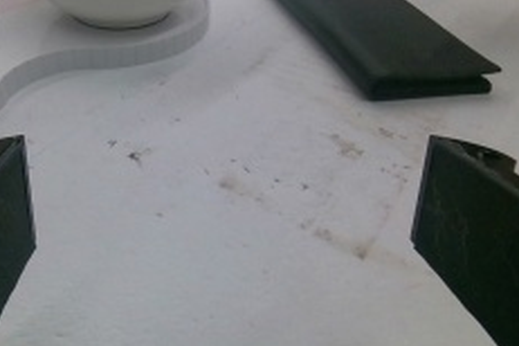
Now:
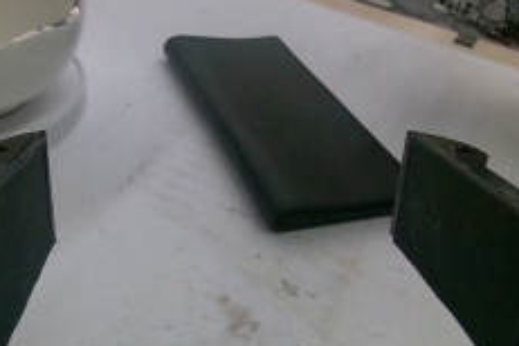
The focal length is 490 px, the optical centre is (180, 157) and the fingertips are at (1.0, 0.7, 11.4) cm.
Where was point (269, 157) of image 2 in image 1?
[365, 47]
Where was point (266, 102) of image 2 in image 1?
[360, 13]
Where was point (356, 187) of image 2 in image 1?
[441, 67]
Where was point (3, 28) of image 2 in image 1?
out of view
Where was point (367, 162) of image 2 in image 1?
[450, 52]
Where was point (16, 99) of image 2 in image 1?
[164, 9]
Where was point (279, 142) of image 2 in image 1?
[372, 37]
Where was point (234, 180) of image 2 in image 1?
[336, 69]
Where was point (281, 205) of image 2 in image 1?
[378, 75]
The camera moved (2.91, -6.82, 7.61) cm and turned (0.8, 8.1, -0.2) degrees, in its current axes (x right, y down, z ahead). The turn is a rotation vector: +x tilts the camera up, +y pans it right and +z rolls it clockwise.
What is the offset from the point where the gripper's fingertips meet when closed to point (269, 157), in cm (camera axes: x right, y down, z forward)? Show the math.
Match in image 1: (365, 47)
Lens distortion: small
Corrected for the turn = (365, 47) rotated by (-0.8, -8.1, 0.2) degrees = (289, 59)
Parallax in y = 59 - 157 = -98 px
Pixels from centre = 59 - 157 = -98 px
Depth = (focal length · move down - pixels from centre · move ahead) / parallax = (490 · (-6.82) - (-98) · 7.61) / (-98) = (-3341.8 - (-745.78)) / (-98) = -2596.02 / (-98) = 26.5 cm
Right of the camera = (x - centre x) · depth / focal length = (269 - 180) · 26.5 / 490 = 4.8 cm
Down from the camera = (y - centre y) · depth / focal length = (157 - 157) · 26.5 / 490 = 0.0 cm
From the fingertips = (right, down, depth) - fingertips = (4.8, 0.0, 26.5) - (1.0, 0.7, 11.4) = (3.8, -0.7, 15.1) cm
Between the fingers? no
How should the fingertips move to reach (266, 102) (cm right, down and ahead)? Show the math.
Match in image 1: (360, 13)
Lens distortion: small
Corrected for the turn = (360, 13) rotated by (-0.8, -8.1, 0.2) degrees = (285, 26)
Parallax in y = 26 - 102 = -76 px
Pixels from centre = 26 - 157 = -131 px
Depth = (focal length · move down - pixels from centre · move ahead) / parallax = (490 · (-6.82) - (-131) · 7.61) / (-76) = (-3341.8 - (-996.91)) / (-76) = -2344.89 / (-76) = 30.9 cm
Right of the camera = (x - centre x) · depth / focal length = (266 - 180) · 30.9 / 490 = 5.4 cm
Down from the camera = (y - centre y) · depth / focal length = (102 - 157) · 30.9 / 490 = -3.5 cm
From the fingertips = (right, down, depth) - fingertips = (5.4, -3.5, 30.9) - (1.0, 0.7, 11.4) = (4.4, -4.2, 19.5) cm
Between the fingers? no
